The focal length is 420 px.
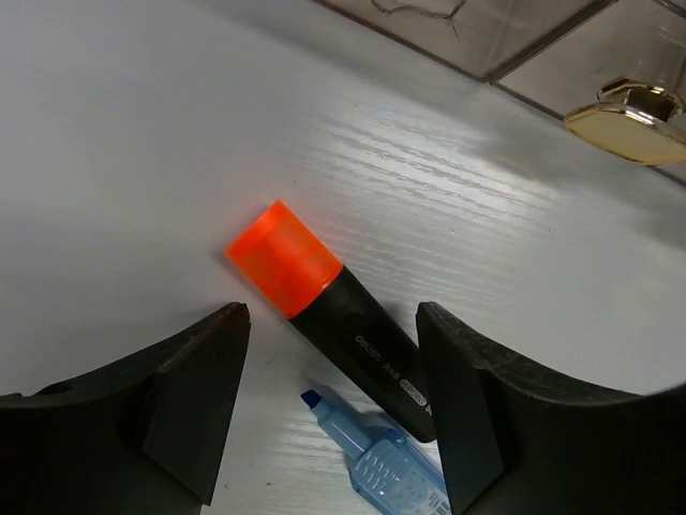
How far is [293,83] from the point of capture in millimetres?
148

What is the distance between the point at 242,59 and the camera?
0.473 feet

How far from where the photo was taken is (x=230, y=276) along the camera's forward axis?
0.490ft

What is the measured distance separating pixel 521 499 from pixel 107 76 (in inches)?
6.40

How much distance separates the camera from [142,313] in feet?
0.475

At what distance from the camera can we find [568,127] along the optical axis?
139mm

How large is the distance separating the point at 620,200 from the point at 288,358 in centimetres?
15.1

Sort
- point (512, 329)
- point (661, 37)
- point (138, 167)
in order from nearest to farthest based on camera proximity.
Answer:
point (661, 37) → point (138, 167) → point (512, 329)

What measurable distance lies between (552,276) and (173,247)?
0.486 feet

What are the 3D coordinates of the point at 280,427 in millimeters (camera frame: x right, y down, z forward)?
(-25, 61, 157)

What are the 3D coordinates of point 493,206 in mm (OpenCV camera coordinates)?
(58, -23, 165)

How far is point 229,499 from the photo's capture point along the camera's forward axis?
155 millimetres

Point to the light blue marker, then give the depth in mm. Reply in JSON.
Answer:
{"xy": [386, 472], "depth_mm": 153}

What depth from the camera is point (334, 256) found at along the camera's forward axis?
147 mm

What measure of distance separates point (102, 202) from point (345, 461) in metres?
0.129

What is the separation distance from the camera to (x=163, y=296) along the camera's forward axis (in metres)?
0.146

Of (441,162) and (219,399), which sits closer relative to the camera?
(219,399)

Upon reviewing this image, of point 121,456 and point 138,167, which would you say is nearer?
point 121,456
